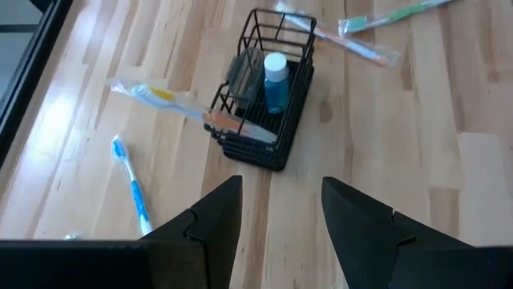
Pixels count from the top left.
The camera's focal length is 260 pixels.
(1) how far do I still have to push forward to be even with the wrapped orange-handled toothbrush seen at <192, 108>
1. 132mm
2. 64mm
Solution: 1. 132mm
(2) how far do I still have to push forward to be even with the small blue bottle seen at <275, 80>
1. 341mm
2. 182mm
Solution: 2. 182mm
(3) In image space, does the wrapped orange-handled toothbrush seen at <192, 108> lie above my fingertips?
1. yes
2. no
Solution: 1. yes
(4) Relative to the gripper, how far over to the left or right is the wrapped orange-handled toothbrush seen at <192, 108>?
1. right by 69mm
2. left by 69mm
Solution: 2. left by 69mm
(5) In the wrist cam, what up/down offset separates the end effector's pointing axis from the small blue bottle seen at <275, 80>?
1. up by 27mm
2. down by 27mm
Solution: 1. up by 27mm
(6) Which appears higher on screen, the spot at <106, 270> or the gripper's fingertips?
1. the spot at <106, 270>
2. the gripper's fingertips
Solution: 2. the gripper's fingertips
